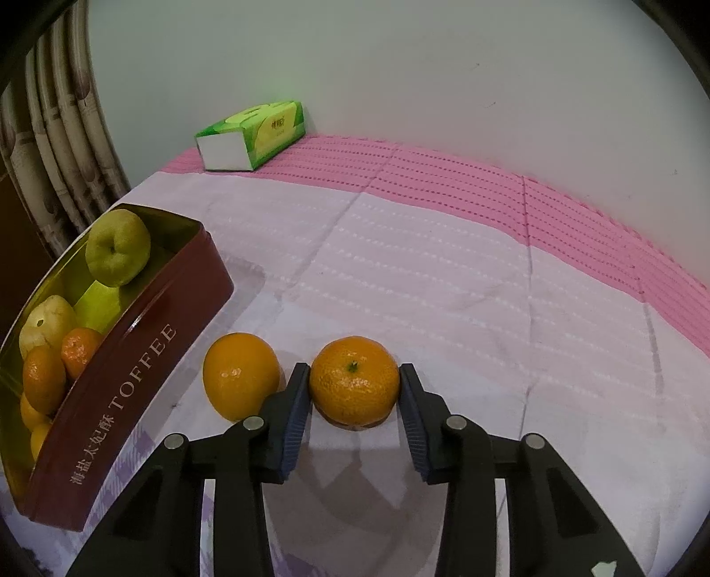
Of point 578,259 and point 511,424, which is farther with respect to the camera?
point 578,259

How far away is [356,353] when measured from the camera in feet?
0.34

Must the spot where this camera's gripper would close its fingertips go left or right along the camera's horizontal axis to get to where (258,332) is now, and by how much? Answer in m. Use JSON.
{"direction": "left", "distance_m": 0.054}

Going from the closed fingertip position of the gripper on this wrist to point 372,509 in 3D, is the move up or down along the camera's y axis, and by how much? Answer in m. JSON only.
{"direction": "down", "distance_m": 0.050}

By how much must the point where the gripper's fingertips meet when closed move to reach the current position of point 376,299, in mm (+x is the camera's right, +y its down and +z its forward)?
(13, -37, 30)

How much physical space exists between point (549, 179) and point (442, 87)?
0.17 meters

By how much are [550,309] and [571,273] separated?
0.181 ft

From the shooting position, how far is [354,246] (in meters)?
0.19

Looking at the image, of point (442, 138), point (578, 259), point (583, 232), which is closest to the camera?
point (578, 259)

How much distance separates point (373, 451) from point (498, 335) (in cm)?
9.3

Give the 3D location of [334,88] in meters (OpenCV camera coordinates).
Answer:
(-0.025, -0.287, 0.285)

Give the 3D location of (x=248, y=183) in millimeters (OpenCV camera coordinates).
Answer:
(-116, -131, 268)

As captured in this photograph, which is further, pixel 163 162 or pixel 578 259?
pixel 163 162

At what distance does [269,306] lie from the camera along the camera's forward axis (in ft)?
0.52

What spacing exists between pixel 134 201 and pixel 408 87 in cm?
40.8

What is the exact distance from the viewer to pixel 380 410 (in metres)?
0.10

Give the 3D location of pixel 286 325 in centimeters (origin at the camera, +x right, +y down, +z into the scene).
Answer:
(-3.7, 1.4, 15.0)

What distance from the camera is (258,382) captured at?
0.335 ft

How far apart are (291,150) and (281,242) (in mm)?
209

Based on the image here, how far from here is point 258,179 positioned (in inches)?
10.69

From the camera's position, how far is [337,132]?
337 mm

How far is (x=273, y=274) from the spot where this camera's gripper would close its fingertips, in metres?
0.09

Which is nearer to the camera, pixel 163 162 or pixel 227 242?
pixel 227 242

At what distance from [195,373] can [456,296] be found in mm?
159

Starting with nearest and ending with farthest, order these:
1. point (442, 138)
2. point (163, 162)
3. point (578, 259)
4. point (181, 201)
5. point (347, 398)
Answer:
1. point (347, 398)
2. point (578, 259)
3. point (181, 201)
4. point (442, 138)
5. point (163, 162)

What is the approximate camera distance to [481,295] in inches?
6.23

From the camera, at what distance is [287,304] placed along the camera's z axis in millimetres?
159
